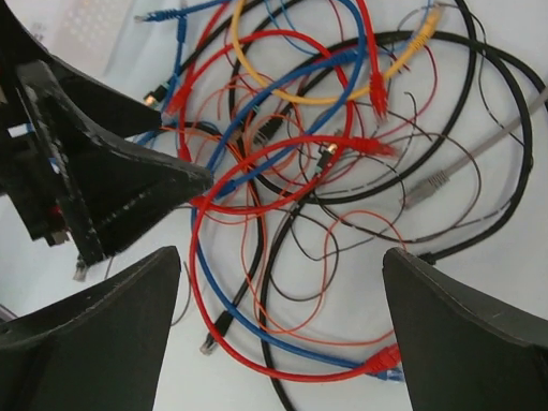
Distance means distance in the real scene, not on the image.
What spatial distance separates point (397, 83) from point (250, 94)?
0.464ft

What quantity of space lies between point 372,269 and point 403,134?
120mm

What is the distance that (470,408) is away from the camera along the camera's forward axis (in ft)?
0.26

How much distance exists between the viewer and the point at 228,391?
375 millimetres

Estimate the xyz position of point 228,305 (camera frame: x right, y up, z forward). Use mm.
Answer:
(-40, -89, 375)

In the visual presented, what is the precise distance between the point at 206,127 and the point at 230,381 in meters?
0.24

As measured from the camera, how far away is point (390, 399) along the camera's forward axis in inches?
12.96

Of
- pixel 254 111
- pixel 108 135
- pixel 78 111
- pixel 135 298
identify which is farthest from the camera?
pixel 254 111

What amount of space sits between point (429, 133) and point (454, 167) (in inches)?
1.40

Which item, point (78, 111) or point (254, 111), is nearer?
point (78, 111)

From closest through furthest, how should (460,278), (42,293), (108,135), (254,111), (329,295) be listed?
(108,135) < (460,278) < (329,295) < (254,111) < (42,293)

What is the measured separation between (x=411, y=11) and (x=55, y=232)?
1.128 feet

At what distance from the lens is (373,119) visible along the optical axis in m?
0.37

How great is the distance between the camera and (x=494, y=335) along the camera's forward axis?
7.1 cm

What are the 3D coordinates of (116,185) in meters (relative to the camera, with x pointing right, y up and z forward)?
(-0.077, 0.010, 0.207)

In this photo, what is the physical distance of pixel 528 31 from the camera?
1.115 feet

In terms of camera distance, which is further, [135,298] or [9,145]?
[9,145]

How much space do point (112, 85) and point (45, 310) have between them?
1.445ft

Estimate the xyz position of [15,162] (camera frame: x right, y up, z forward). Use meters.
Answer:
(-0.113, 0.019, 0.184)

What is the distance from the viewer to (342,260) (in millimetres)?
360

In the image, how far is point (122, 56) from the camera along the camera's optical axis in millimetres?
480

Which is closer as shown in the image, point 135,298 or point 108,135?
point 135,298

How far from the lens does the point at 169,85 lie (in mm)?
434
